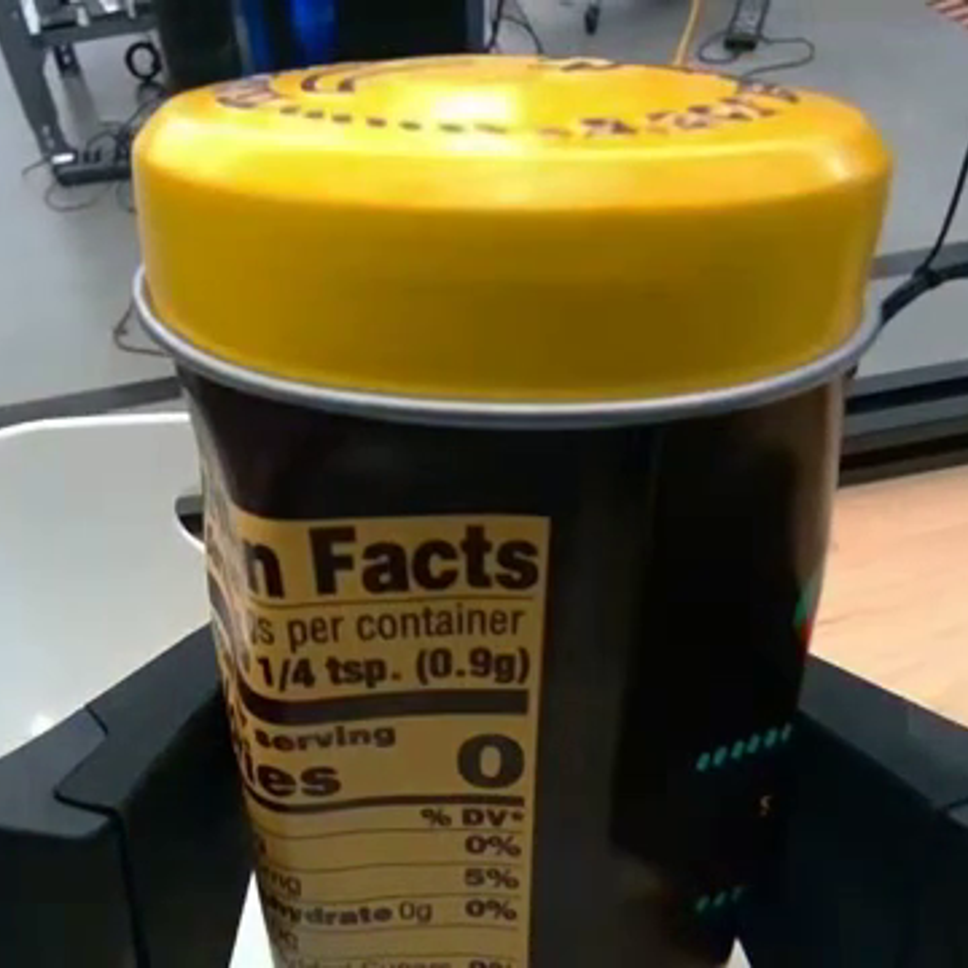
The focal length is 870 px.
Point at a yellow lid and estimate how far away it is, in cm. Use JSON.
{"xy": [493, 229], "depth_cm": 4.8}
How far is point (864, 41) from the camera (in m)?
2.356
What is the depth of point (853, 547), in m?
0.212
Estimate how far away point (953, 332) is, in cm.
142.1
